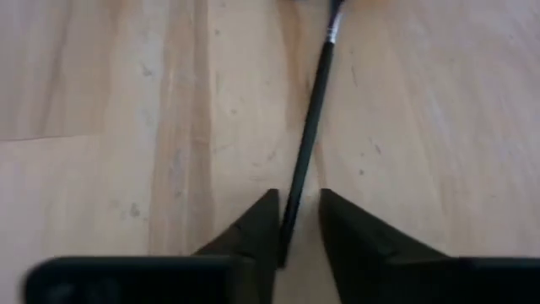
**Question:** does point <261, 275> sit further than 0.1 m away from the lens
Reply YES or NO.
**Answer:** NO.

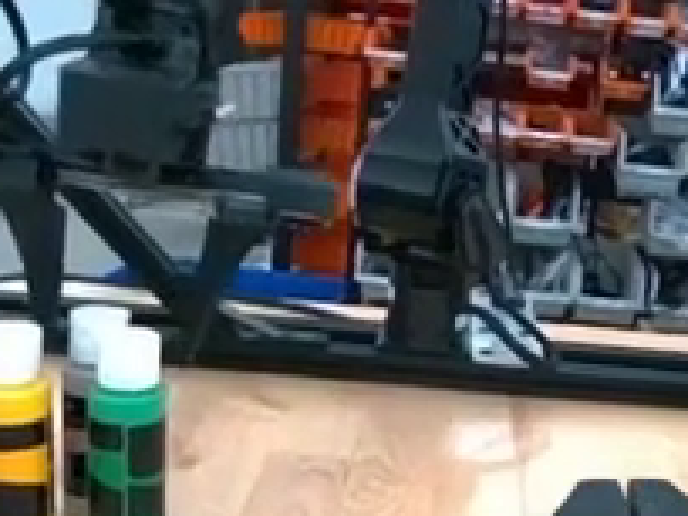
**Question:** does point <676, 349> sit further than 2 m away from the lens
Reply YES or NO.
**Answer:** NO.

